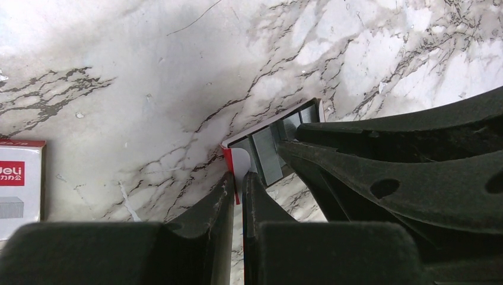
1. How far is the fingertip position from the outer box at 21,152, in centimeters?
around 9.8 centimeters
